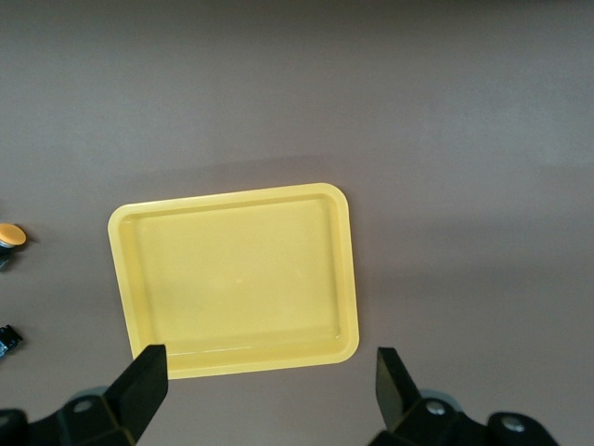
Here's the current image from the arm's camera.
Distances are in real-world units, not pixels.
Tell me the distance between the point at (189, 410) and the point at (479, 228). Reply in plain English.
I'd say 20.7 inches.
depth of the point at (189, 410)
Reply in plain English.
Somewhere near 22.3 inches.
What's the distance from my viewpoint to the point at (60, 204)? Reply in plain English.
20.4 inches, roughly.
What's the depth of the point at (313, 304) in this frame? Reply in plain English.
21.3 inches from the camera.
